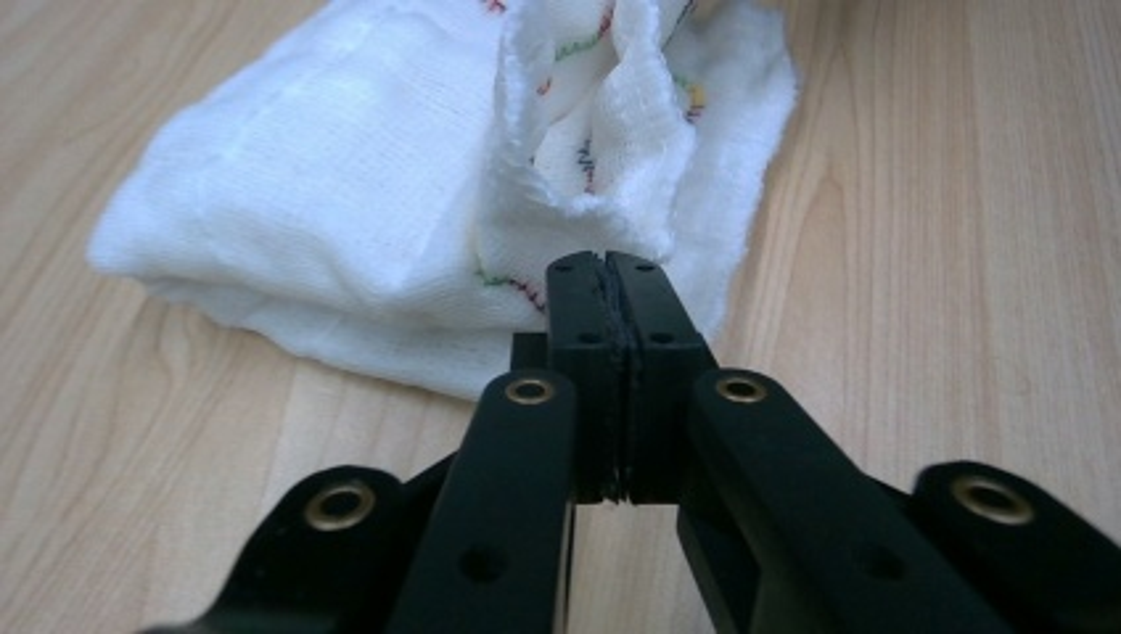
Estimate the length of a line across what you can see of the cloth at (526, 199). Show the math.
Physical size ≈ 15.4 cm
Edges: (115, 199), (757, 199)
Apparent size = 757 - 115 = 642 px
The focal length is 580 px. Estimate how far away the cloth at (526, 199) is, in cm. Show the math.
Depth = focal length * physical size / apparent size = 580 * 15.4 / 642 = 13.9 cm
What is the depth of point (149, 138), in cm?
18.3
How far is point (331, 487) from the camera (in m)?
0.063
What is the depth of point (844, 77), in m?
0.176
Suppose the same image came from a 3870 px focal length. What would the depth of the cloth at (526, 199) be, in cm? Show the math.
Depth = focal length * physical size / apparent size = 3870 * 15.4 / 642 = 92.8 cm
